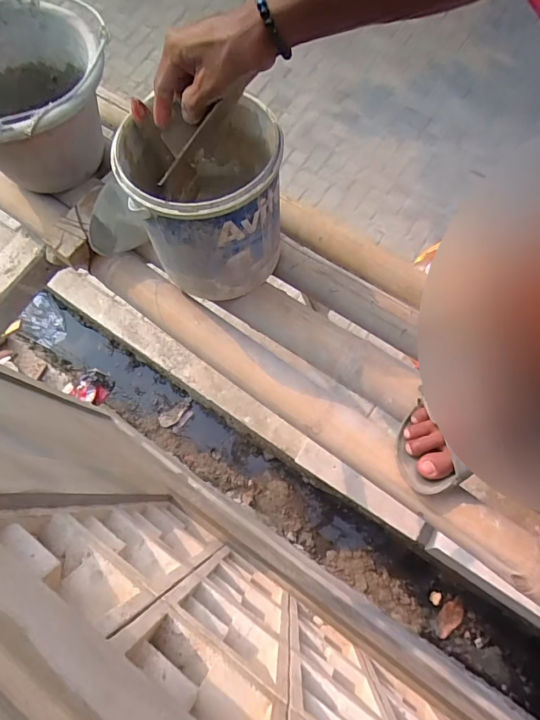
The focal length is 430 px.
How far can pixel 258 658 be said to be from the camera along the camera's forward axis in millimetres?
639

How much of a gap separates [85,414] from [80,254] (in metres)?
0.973

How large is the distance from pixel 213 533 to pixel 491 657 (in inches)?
59.97

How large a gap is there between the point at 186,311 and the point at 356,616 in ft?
4.027

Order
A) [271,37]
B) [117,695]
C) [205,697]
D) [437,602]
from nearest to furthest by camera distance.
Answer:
[117,695] < [271,37] < [205,697] < [437,602]

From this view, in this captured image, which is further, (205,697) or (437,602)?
(437,602)

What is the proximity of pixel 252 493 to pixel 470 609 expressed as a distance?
1075 mm

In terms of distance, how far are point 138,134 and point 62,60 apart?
0.870 ft

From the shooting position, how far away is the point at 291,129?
84.74 inches

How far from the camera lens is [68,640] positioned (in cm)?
33.2

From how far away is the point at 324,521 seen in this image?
2.058m

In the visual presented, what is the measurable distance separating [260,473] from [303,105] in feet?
5.967

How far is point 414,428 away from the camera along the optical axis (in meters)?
0.516

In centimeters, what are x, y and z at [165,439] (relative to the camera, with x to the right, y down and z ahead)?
(-52.9, 40.4, 217.1)

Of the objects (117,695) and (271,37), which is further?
(271,37)

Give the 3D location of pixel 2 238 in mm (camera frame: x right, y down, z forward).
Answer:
(-1321, -597, 2119)

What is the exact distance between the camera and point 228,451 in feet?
7.104

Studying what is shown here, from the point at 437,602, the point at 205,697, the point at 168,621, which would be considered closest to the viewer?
the point at 205,697

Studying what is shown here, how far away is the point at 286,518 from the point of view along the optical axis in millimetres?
2053

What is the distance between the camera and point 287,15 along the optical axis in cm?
34.5

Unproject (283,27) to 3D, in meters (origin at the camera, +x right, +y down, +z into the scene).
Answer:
(0.011, -0.270, 0.349)

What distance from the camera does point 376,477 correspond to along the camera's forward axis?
52.8 cm

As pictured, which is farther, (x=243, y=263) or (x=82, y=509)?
(x=82, y=509)
